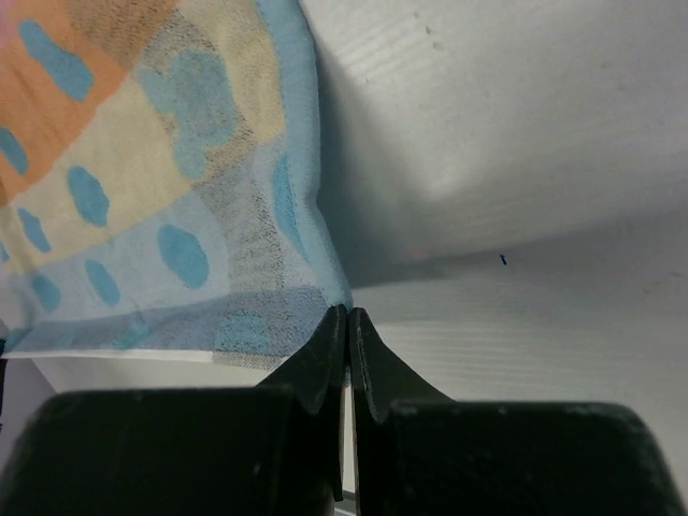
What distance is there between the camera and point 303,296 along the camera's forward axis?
0.623 feet

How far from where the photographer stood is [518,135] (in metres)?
0.12

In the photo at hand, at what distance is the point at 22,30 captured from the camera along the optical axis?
0.762ft

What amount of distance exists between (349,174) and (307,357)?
3.49 inches

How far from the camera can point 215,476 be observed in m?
0.03

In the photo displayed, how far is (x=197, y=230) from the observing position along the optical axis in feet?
0.76

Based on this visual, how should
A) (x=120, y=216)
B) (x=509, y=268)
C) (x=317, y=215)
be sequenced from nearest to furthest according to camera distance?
(x=509, y=268) → (x=317, y=215) → (x=120, y=216)

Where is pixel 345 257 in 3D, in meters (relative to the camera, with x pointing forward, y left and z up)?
(0.186, 0.003, 0.003)

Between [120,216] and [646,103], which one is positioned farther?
[120,216]

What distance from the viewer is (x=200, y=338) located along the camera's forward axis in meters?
0.26

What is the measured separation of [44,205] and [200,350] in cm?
19.8

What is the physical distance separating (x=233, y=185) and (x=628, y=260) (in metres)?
0.16

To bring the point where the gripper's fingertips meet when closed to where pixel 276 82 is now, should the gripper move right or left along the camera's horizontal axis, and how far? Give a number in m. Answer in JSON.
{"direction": "left", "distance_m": 0.027}

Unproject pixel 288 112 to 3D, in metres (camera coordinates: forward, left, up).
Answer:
(0.159, 0.024, 0.057)

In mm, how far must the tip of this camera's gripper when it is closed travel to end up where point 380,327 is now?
50

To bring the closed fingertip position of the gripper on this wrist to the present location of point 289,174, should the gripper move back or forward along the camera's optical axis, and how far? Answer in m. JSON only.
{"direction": "forward", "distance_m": 0.021}

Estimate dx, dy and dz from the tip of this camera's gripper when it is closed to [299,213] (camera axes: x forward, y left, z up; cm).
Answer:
(2.3, 2.0, 3.9)

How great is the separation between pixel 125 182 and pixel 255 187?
0.11 metres

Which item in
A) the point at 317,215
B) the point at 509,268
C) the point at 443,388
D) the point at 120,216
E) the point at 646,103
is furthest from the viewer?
the point at 120,216

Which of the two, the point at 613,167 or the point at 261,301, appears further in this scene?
the point at 261,301

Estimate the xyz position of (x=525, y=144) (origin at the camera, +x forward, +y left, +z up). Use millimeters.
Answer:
(124, -51, 36)

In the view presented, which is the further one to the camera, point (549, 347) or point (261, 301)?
point (261, 301)

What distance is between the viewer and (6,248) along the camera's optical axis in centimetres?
43.5

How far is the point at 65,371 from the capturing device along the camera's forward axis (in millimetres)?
591

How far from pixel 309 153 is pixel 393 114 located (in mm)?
36

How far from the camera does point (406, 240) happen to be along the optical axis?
0.16 meters

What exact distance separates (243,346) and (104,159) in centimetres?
14.2
